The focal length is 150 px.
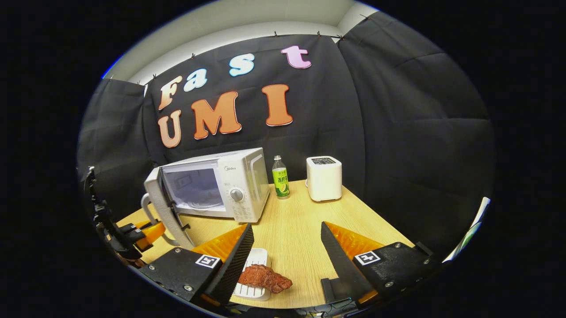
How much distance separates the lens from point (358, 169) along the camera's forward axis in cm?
83.9

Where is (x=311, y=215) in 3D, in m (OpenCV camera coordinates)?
(0.089, 0.195, 0.426)

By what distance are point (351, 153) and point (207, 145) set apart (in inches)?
37.11

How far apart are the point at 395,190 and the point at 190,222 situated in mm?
1007

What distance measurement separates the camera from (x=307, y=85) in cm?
75.2

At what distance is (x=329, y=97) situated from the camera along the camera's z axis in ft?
2.51

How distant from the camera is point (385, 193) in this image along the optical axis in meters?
0.67

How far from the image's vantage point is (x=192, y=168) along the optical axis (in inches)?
16.15

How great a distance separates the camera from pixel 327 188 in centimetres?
48.0

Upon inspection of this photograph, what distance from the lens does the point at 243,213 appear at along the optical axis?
1.304 ft

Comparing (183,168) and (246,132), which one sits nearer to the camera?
(183,168)

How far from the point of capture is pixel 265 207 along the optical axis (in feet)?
1.71

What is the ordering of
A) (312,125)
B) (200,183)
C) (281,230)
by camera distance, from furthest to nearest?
(312,125) > (200,183) > (281,230)

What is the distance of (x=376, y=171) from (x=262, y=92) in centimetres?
89.7

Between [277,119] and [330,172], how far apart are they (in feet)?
1.66

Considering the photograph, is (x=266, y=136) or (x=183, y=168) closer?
(x=183, y=168)

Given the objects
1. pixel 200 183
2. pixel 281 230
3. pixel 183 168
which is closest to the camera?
pixel 281 230

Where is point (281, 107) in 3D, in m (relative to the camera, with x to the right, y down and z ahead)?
(-0.012, -0.372, 0.783)

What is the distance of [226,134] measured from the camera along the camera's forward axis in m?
0.81

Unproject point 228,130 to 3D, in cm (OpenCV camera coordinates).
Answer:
(-34.2, -22.5, 80.8)

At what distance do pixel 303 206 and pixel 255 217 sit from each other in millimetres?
187

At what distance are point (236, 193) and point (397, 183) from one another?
779 mm

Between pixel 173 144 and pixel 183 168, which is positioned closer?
pixel 183 168
